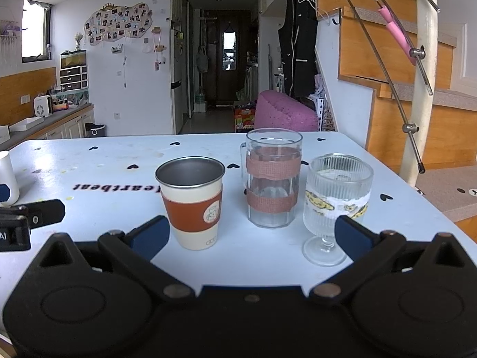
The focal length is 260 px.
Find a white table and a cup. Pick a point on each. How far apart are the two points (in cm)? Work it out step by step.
White table: at (111, 163), depth ≈ 53.2 cm
Cup: at (192, 201), depth ≈ 26.2 cm
Offset in the image plane ≈ 27.0 cm
Depth offset = 53.2 - 26.2 = 27.0 cm
Straight-line distance = sqrt(offset in the image plane^2 + depth offset^2) = sqrt(27.0^2 + 27.0^2) = 38.2 cm
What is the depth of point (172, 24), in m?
2.53
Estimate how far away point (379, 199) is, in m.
0.41
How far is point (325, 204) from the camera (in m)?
0.24
